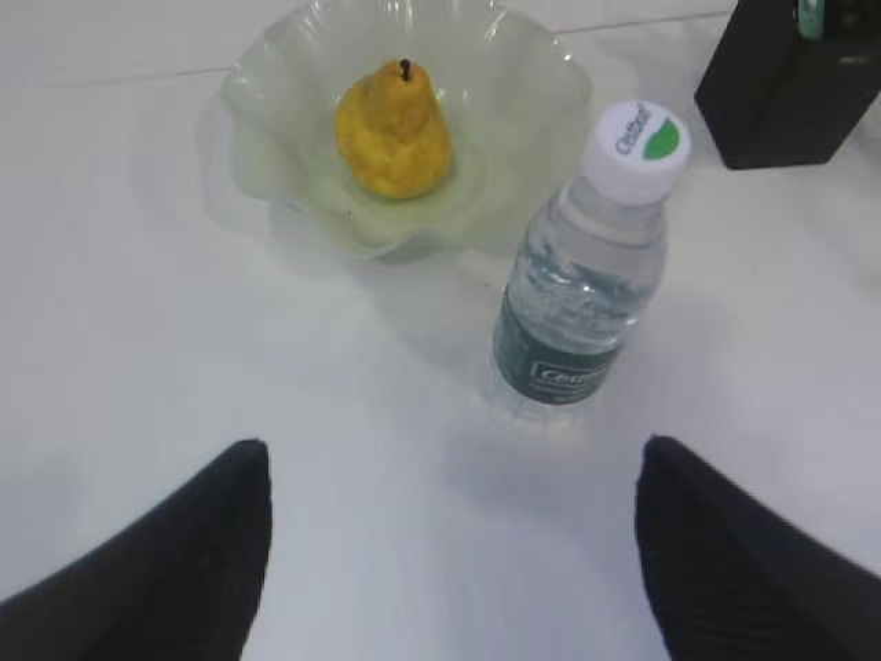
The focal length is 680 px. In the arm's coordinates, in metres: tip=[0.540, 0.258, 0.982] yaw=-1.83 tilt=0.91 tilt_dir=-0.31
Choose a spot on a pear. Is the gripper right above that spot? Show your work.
Pear: pixel (393, 128)
Going straight down, the gripper lands at: (410, 627)
Error right in the image ≈ -0.021 m
Error up in the image ≈ 0.243 m
Image right, in the arm's axes = (cos(yaw), sin(yaw)) = (cos(-1.83), sin(-1.83)) = (-0.256, -0.967)
Image up, in the arm's axes = (-sin(yaw), cos(yaw)) = (0.967, -0.256)
Move = error right × image right + error up × image up = -0.021 × (-0.256, -0.967) + 0.243 × (0.967, -0.256) = (0.240, -0.042) m
Target = tip + move = (0.540, 0.258) + (0.240, -0.042) = (0.780, 0.216) m
Distance to move = √(0.240² + (-0.042)²) = 0.244 m
Lined up (within 0.02 m)? 0.244 ≥ 0.02, so no
